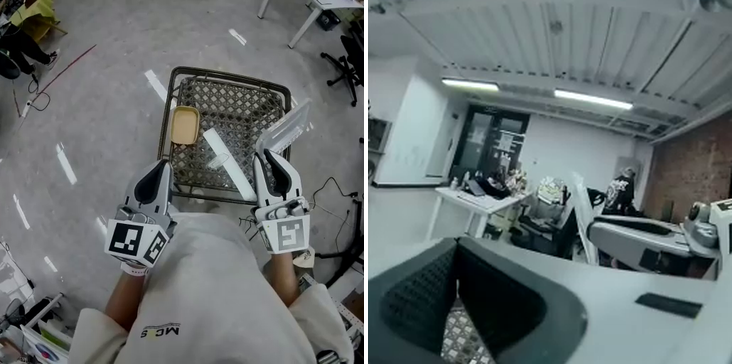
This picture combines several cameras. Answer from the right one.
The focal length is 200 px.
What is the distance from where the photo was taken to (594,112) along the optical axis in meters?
4.234

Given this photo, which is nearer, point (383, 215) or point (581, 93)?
point (383, 215)

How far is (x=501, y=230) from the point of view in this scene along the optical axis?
9.482 feet

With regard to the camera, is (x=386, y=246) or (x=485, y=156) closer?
(x=386, y=246)

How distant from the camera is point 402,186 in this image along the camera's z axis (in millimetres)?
3486

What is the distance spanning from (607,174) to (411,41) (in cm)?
480.4

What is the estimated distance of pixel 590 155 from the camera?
4775 millimetres

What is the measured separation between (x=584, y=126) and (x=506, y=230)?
2814 mm

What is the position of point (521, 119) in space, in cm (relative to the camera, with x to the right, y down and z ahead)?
(-57.0, -140.2, 447.0)

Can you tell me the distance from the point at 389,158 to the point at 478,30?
2.796 meters

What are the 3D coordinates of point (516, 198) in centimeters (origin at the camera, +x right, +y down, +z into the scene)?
(-46.4, 23.7, 297.6)

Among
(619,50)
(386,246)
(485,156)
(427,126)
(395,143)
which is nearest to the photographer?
(386,246)

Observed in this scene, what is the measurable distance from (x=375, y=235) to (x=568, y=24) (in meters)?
3.287

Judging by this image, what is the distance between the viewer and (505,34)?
2.321m

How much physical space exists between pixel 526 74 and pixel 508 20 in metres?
1.455

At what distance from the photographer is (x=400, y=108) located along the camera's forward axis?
2.798 m

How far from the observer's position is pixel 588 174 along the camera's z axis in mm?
4784

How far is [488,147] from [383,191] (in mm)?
2466

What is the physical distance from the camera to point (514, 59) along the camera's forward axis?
119.52 inches

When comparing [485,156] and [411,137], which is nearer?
[411,137]

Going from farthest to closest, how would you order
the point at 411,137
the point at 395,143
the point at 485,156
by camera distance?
1. the point at 485,156
2. the point at 411,137
3. the point at 395,143

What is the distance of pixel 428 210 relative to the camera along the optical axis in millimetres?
3079

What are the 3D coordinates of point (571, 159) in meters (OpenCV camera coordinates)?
(0.477, -0.490, 4.726)
